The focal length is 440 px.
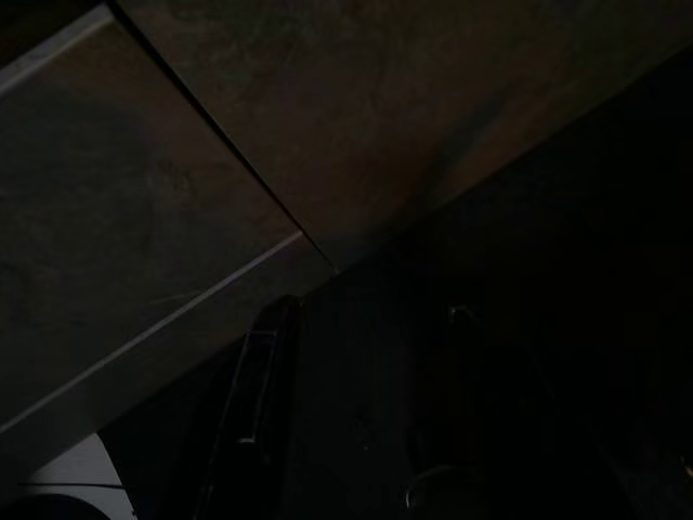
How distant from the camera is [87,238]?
0.680ft

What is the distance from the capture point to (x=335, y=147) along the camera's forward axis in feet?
0.913

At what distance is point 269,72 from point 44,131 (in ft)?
0.275

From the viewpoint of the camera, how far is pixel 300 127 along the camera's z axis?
232mm

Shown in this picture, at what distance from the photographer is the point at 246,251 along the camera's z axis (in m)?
0.348

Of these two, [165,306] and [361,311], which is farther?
[361,311]

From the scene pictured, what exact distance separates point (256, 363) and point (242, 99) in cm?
13.9

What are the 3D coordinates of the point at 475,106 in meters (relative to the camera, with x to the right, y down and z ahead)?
(0.103, -0.127, 0.362)

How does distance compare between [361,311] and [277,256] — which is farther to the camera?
[361,311]

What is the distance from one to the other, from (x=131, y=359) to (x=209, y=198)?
0.264m

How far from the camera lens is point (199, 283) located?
348 millimetres

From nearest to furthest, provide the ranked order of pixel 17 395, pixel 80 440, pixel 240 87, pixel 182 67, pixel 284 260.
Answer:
pixel 182 67, pixel 240 87, pixel 17 395, pixel 284 260, pixel 80 440

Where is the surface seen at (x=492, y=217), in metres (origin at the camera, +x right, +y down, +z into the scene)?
(0.233, -0.071, 0.725)

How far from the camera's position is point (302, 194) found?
1.027ft

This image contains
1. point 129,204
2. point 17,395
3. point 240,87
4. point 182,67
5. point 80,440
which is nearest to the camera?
point 182,67

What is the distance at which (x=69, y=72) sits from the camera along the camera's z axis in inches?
5.16

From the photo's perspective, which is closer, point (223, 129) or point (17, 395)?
point (223, 129)

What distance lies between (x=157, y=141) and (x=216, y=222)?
0.097 metres

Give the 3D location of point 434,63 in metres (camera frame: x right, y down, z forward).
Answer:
(0.049, -0.115, 0.256)

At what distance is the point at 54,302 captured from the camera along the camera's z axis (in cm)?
24.1

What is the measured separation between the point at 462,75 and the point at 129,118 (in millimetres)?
216

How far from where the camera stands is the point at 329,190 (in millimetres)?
335

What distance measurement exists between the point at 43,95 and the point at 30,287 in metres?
0.122
